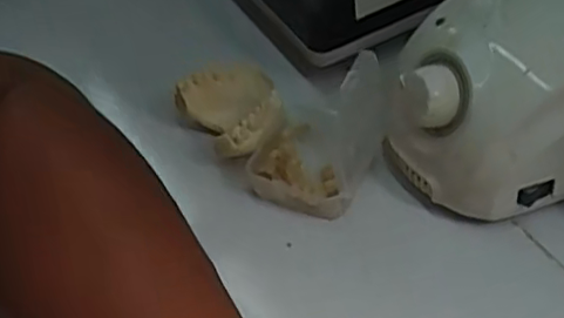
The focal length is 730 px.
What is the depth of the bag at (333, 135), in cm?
35.7
